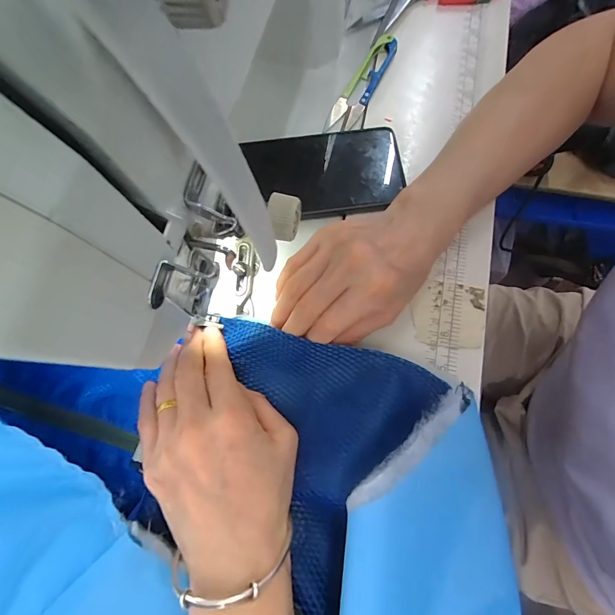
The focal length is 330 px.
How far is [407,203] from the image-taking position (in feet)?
0.786

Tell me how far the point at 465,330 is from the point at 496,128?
0.495 ft

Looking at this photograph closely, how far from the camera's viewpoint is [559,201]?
53.9cm

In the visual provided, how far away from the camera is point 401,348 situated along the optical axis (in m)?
0.252

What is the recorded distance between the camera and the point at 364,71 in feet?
1.038

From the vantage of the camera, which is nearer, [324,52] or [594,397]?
[594,397]

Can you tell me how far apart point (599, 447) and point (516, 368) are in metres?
0.185

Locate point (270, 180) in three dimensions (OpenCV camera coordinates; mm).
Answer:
(-33, -108, 279)

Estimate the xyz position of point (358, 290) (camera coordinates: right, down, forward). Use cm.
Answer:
(3.1, -1.1, 20.2)

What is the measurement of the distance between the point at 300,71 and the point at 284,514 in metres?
0.375

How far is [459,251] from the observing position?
26.8 cm

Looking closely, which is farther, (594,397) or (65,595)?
(594,397)

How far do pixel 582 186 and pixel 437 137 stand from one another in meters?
0.431

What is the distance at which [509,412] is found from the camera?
408 mm

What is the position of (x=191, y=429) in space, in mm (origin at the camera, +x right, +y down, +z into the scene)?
(-64, 67, 184)

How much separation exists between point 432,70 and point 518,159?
13.9 centimetres

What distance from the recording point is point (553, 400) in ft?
1.096

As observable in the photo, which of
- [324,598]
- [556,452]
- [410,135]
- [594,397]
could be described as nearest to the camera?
[324,598]

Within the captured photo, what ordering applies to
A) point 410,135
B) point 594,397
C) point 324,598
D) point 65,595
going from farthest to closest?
point 410,135 > point 594,397 > point 324,598 > point 65,595

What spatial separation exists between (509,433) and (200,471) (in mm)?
375

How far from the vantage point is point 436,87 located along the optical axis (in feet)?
1.001

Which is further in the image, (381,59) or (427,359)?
(381,59)

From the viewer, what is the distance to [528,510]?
36.4 centimetres
